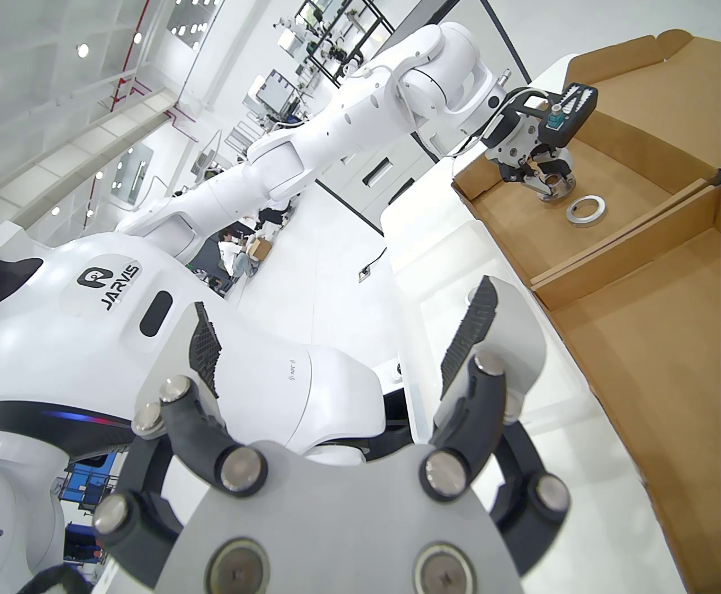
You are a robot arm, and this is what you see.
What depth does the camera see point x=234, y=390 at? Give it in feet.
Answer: ~1.3 ft
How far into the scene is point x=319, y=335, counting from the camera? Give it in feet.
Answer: ~7.7 ft
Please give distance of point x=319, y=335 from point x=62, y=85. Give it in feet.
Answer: ~17.3 ft
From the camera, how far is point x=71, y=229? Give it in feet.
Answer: ~16.0 ft
